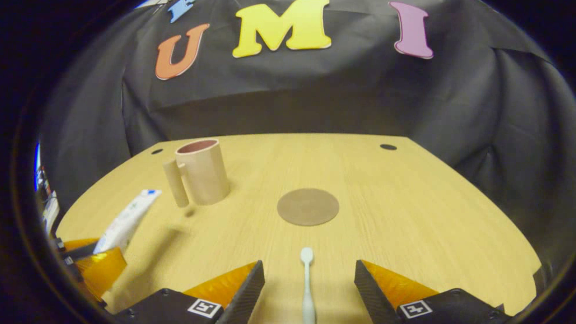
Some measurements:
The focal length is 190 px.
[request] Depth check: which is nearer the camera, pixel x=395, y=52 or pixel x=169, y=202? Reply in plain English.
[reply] Pixel x=169, y=202 is nearer the lens.
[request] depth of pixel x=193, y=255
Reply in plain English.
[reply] The camera is 6.7 inches from pixel x=193, y=255.
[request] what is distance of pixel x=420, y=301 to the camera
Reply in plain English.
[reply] Roughly 1.9 inches.
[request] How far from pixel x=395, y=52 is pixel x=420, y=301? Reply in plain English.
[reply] About 27.2 inches, straight-line.
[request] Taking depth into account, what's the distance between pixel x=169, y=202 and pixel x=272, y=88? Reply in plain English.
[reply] Somewhere around 20.2 inches.
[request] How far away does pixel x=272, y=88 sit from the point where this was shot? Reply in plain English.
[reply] 23.9 inches, roughly.
